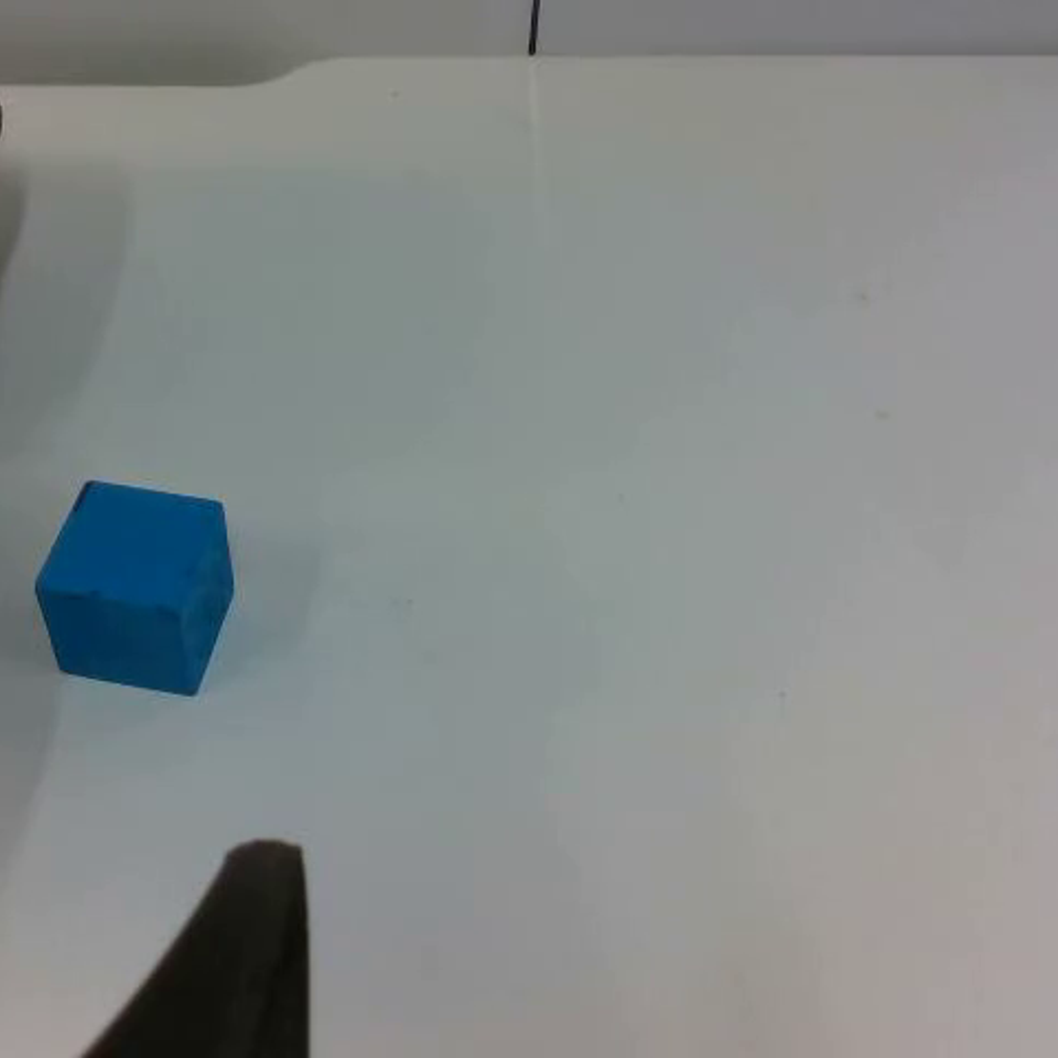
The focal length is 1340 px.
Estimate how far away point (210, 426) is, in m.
0.552
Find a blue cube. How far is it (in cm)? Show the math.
Location: (135, 585)
Endpoints: (117, 682), (152, 491)
Size in the image = √((152 − 117)² + (682 − 491)²) = 194 px
Physical size ≈ 6.8 cm
Distance from the camera = focal length × physical size / size in the image = 1340 × 6.8 / 194 = 47.0 cm
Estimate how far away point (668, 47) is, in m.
0.730
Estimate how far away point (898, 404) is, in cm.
55.6
